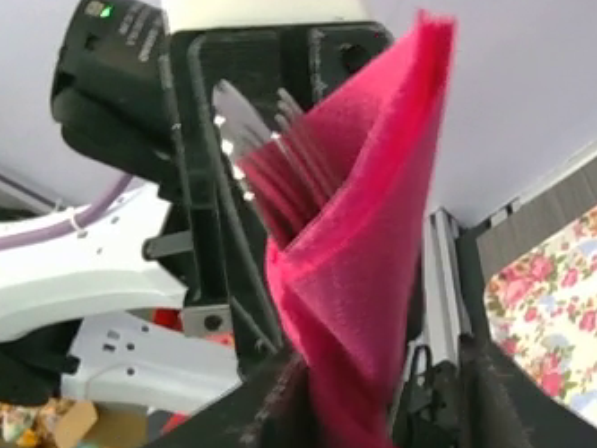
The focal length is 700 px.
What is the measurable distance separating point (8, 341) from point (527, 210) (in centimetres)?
49.1

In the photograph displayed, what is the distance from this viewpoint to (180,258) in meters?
0.35

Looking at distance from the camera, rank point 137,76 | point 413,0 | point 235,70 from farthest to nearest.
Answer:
1. point 413,0
2. point 137,76
3. point 235,70

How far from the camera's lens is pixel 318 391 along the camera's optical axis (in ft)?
0.39

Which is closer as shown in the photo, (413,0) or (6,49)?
(413,0)

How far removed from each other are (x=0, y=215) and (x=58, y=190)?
34.8cm

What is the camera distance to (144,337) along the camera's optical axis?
0.52 meters

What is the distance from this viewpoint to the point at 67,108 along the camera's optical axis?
29.5cm

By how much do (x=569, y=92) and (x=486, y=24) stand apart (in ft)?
0.40

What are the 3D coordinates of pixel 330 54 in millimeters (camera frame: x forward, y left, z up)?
(193, -9, 45)

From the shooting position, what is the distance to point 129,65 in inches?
11.22

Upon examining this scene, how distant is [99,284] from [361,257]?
0.31 metres

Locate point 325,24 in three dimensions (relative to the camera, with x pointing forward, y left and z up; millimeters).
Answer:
(201, -8, 56)

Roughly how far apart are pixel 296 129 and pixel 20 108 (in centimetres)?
70.3

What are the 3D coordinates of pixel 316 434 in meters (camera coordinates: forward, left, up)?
(0.125, -0.003, -0.038)

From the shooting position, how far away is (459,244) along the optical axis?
777 mm

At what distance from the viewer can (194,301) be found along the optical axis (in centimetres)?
23.7

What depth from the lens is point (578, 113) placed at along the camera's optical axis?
28.19 inches

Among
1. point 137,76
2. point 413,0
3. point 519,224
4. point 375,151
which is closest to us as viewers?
point 375,151

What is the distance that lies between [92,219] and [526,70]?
18.40 inches

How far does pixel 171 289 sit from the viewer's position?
37.2cm

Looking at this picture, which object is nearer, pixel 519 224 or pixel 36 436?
pixel 519 224

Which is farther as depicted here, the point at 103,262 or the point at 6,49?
the point at 6,49
